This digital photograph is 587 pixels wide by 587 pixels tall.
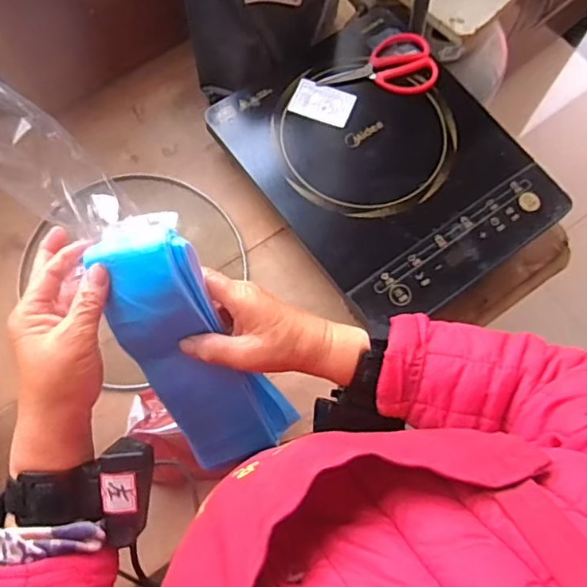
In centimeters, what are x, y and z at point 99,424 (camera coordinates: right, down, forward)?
(-21.0, 14.1, 61.6)

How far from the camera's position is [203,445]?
48.3 centimetres

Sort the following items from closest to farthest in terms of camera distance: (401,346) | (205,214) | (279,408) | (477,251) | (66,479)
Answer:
(66,479), (401,346), (279,408), (477,251), (205,214)

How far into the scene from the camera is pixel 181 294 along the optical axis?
1.290 feet

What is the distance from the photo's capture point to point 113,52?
72.9 cm

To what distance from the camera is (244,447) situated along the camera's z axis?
19.41 inches

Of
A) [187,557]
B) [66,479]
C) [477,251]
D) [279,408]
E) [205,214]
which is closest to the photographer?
[187,557]

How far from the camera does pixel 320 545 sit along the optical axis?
10.03 inches

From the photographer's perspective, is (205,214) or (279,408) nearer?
(279,408)

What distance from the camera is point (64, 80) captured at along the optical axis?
70.7 centimetres

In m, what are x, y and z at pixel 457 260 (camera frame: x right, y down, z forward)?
(0.177, -0.036, 0.627)

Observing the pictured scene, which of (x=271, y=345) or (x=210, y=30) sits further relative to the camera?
(x=210, y=30)

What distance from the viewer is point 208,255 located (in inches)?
27.29

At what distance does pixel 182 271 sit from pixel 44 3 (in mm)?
448

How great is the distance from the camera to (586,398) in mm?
347

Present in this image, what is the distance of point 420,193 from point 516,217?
0.111 meters

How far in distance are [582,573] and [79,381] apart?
30.3 cm

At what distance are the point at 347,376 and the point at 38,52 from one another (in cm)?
53.4

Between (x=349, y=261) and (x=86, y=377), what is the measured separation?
0.329 metres

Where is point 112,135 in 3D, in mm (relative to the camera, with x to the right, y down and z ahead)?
(-229, -201, 730)

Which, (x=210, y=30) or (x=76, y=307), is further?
(x=210, y=30)

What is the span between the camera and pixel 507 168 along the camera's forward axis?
2.182 feet

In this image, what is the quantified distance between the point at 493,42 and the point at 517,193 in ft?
1.840
